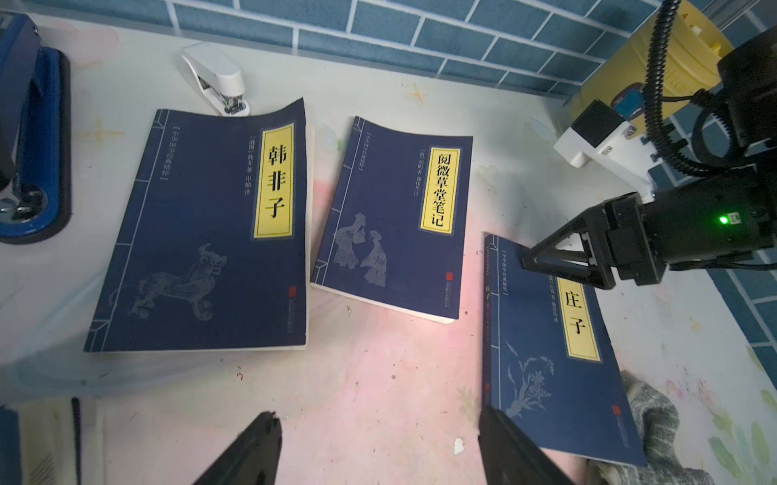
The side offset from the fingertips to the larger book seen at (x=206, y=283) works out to 12.0 centimetres to the left.
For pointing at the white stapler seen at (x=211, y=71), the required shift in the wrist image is up.
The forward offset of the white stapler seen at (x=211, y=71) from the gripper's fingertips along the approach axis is 19.1 centimetres.
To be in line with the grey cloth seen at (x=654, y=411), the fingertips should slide 28.2 centimetres to the right.
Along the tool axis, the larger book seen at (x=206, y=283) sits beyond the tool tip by 9.9 centimetres.
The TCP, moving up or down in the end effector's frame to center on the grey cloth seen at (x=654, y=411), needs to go 16.7 centimetres down.
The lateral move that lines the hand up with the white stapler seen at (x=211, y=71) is 13.2 centimetres to the left.
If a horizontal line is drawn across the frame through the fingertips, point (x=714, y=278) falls above it.
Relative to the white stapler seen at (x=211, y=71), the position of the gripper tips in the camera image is lower.
